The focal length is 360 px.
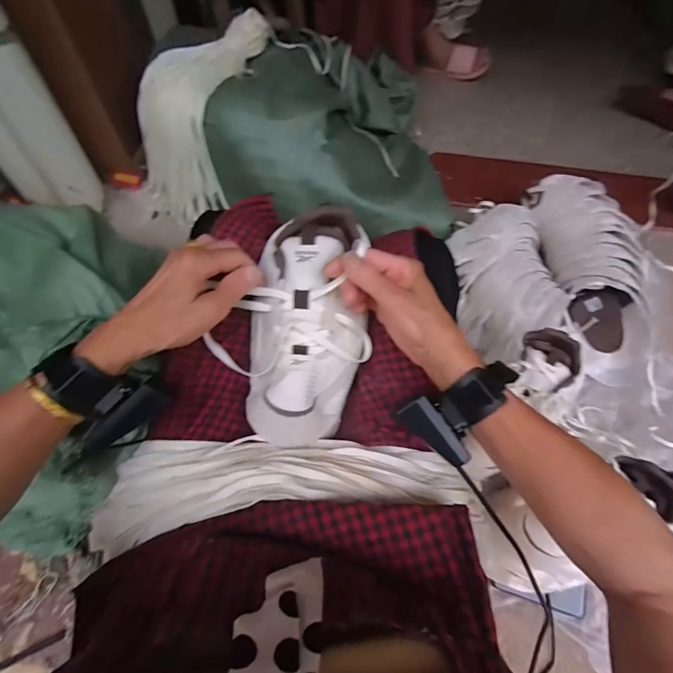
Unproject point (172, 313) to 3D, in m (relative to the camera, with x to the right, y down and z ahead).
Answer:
(-0.133, -0.019, 0.291)

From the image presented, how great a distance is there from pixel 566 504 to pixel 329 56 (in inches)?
42.74

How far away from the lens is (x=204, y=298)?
30.1 centimetres

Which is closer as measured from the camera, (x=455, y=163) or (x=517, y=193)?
(x=517, y=193)

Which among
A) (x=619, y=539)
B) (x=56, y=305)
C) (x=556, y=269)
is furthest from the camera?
(x=556, y=269)

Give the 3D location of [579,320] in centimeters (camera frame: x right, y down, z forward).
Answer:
(54.4, -3.5, 80.6)

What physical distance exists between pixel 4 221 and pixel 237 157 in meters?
0.472

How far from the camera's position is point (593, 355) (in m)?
0.791

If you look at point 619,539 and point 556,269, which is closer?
point 619,539

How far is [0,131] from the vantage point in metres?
0.843

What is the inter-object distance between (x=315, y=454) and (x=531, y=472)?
185 mm

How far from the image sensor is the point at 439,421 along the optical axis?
0.314m

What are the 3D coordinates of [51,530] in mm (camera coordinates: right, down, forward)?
(-530, 361, 670)

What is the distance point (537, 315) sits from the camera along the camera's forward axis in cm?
71.0

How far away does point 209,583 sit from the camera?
0.220 m

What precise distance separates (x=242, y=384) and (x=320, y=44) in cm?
95.7

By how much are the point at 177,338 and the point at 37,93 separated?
2.986 feet

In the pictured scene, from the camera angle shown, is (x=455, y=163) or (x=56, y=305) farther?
(x=455, y=163)

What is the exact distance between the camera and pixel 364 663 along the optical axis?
0.186 meters

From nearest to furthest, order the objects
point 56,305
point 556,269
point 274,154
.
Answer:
point 56,305
point 274,154
point 556,269

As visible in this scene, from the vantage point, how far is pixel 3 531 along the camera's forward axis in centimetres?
65.6

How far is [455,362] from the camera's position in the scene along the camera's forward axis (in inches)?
11.87

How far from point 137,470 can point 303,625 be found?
0.236 metres
